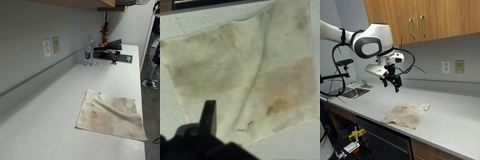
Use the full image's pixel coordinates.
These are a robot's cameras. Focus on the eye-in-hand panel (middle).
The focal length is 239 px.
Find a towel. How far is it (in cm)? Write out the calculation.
Location: (232, 67)
Edges: (177, 100), (313, 56)
Span in pixels = √((313 − 177)² + (100 − 56)²) = 143 px
Physical span ≈ 27.7 cm
Distance from the camera = focal length × physical span / span in pixels = 239 × 27.7 / 143 = 46.3 cm
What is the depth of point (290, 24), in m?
0.42
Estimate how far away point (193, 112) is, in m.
0.47
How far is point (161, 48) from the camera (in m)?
0.40
